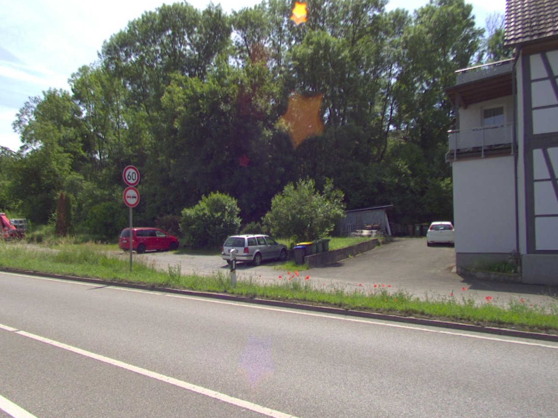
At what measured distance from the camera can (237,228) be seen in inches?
1132

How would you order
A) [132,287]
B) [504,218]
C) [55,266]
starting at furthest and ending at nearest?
[504,218]
[55,266]
[132,287]

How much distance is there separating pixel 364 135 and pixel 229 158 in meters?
13.5

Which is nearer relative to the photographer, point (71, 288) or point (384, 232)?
point (71, 288)

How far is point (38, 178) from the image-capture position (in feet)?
174

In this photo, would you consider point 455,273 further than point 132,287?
Yes

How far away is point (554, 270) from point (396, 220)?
25.3 m

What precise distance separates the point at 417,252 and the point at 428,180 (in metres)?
17.3

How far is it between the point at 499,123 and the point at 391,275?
8.96 m

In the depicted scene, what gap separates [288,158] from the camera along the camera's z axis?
37493 mm

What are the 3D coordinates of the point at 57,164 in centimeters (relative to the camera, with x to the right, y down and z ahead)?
(-2881, -567, 5269)

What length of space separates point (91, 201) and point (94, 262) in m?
39.6

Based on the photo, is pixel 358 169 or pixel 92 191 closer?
pixel 358 169

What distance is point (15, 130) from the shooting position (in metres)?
73.0

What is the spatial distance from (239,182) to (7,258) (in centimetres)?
2251

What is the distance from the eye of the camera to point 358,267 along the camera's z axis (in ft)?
65.5

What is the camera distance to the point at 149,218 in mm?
43122

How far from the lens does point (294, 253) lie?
65.1ft

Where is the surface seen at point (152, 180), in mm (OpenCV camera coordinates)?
(-14142, -3131, 46359)

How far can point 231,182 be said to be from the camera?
120ft

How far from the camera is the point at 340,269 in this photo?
1941cm

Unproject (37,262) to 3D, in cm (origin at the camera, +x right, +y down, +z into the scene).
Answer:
(-1005, 215, 1671)

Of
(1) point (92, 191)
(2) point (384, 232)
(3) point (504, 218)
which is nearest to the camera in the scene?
(3) point (504, 218)
